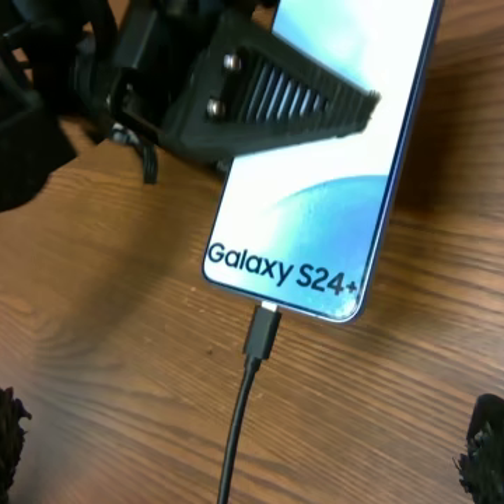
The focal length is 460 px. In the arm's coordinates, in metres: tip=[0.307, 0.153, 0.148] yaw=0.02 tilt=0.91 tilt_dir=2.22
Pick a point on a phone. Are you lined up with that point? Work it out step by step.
Phone: at (308, 193)
Where the gripper would land if it went straight down: (453, 393)
Offset right in the picture ≈ -0.024 m
Offset up in the picture ≈ 0.079 m
Picture right, in the arm's axes = (cos(yaw), sin(yaw)) = (cos(0.02), sin(0.02)) = (1.000, 0.020)
Picture up, in the arm's axes = (-sin(yaw), cos(yaw)) = (-0.020, 1.000)
Move = offset right × picture right + offset up × picture up = -0.024 × (1.000, 0.020) + 0.079 × (-0.020, 1.000) = (-0.026, 0.079) m
New position = tip + move = (0.307, 0.153) + (-0.026, 0.079) = (0.281, 0.232) m
Distance to move = √((-0.026)² + 0.079²) = 0.083 m
Lined up (within 0.02 m)? 0.083 ≥ 0.02, so no
